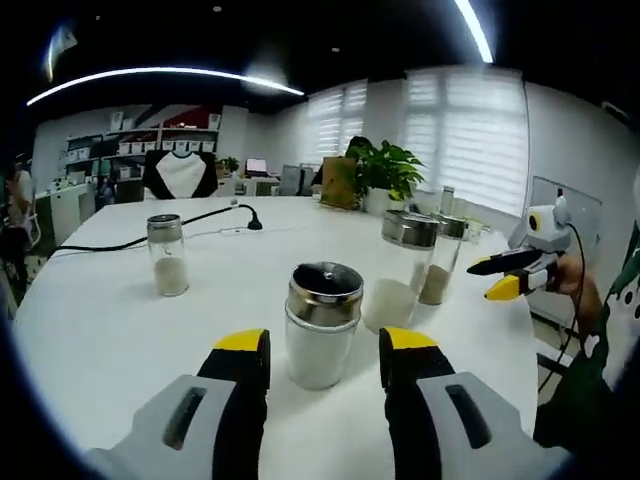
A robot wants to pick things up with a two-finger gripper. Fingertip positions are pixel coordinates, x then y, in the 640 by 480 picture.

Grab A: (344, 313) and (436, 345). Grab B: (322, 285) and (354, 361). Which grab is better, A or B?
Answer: B

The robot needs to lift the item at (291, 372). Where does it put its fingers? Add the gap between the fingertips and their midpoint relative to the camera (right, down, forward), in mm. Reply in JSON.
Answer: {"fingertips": [[271, 307], [374, 322]], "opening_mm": 68, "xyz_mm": [-2, 51, 129]}

